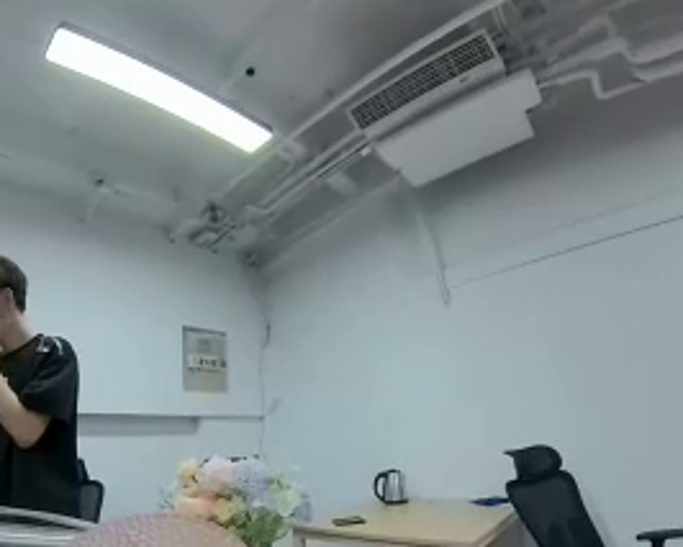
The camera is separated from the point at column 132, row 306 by 2.701 metres.
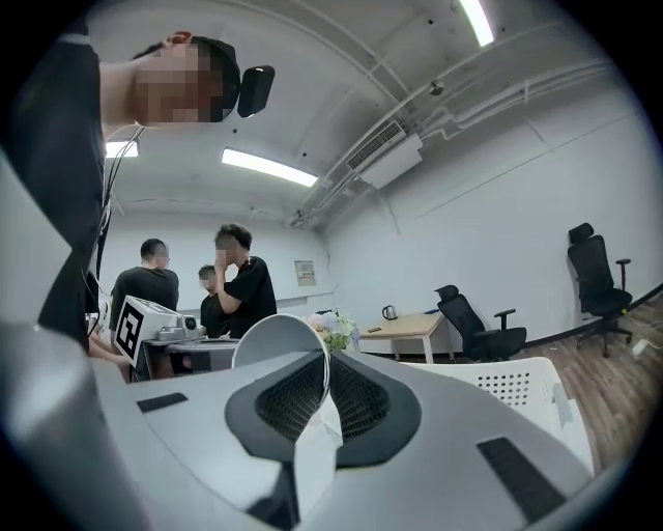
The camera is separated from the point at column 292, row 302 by 2.916 metres.
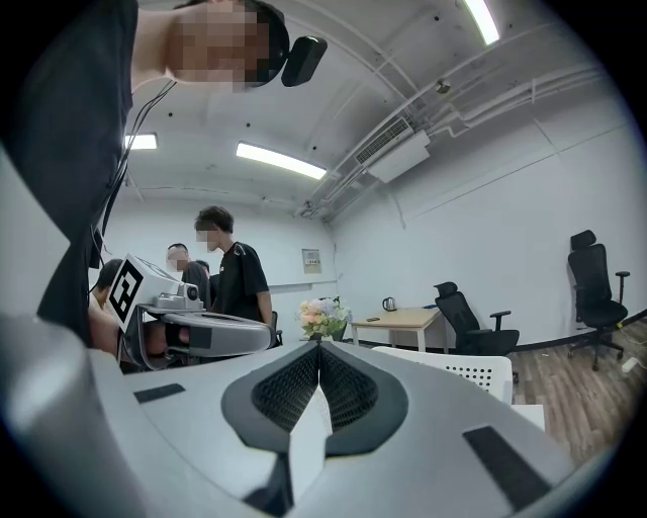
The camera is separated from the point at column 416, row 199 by 2.143 metres.
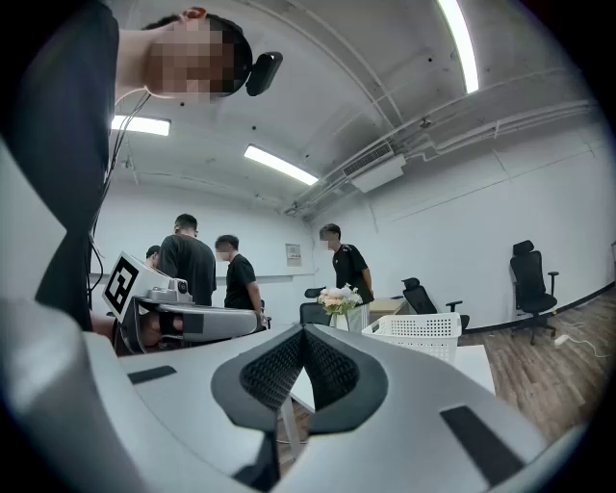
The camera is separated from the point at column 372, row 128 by 1.862 metres.
